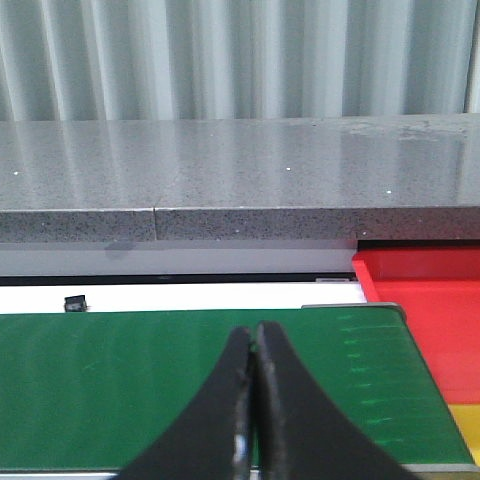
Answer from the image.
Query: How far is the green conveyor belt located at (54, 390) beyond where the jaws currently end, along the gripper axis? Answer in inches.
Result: 5.9 in along the approach axis.
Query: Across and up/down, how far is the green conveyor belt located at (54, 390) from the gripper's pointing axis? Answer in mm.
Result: Shift 125 mm left and 127 mm down.
